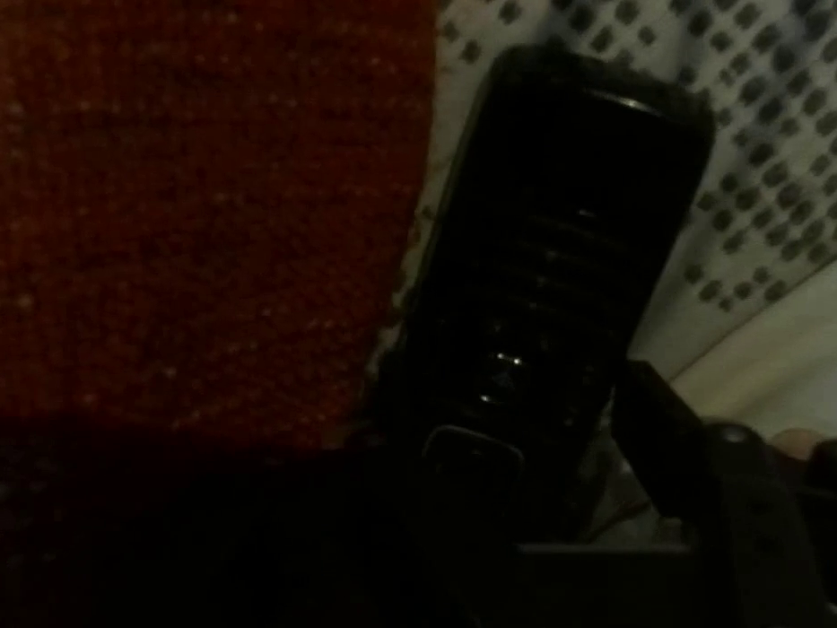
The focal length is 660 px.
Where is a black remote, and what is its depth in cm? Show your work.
Location: (586, 146)
Endpoints: (429, 244), (635, 327)
Size in pixels = sqrt((635 - 429)^2 + (327 - 244)^2) = 222 px
Physical size ≈ 5.2 cm
Distance from the camera = focal length * physical size / size in pixels = 660 * 5.2 / 222 = 15.5 cm
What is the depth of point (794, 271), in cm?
17.0
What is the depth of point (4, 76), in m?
0.10
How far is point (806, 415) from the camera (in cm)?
16.0
